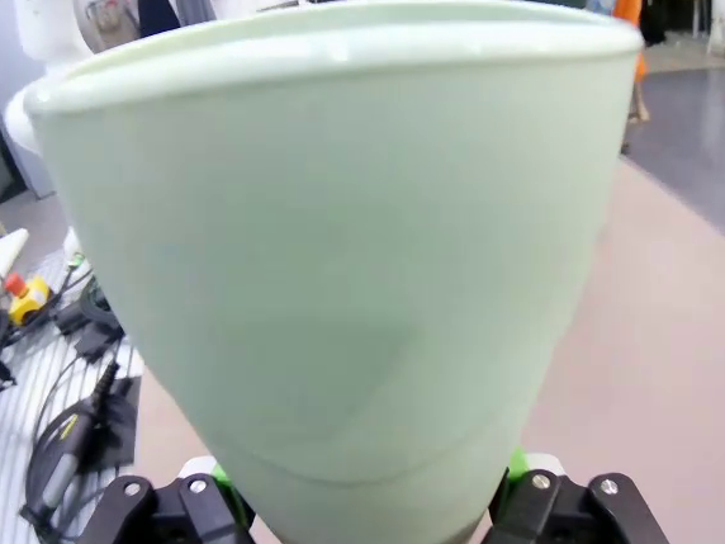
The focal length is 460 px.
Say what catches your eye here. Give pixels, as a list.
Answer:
- mint cup (344,265)

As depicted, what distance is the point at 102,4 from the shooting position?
2897 millimetres

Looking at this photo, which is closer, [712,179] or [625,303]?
[625,303]

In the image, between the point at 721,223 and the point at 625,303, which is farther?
the point at 721,223

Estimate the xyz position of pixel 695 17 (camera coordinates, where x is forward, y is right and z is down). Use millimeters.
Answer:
(3758, 3875, -3027)

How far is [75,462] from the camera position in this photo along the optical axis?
44.4 centimetres

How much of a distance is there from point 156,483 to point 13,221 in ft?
14.324

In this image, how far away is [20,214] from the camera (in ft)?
11.229

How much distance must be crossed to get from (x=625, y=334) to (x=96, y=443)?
60.1cm

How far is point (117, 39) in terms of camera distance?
3099mm

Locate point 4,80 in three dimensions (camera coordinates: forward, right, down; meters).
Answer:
(2.855, -3.102, -1.673)

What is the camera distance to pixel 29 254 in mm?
2688

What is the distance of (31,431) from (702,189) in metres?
2.585

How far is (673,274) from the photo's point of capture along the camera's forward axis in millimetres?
355

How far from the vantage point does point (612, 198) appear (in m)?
0.456

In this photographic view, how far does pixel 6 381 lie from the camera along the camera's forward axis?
0.507m

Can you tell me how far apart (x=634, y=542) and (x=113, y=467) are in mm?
577
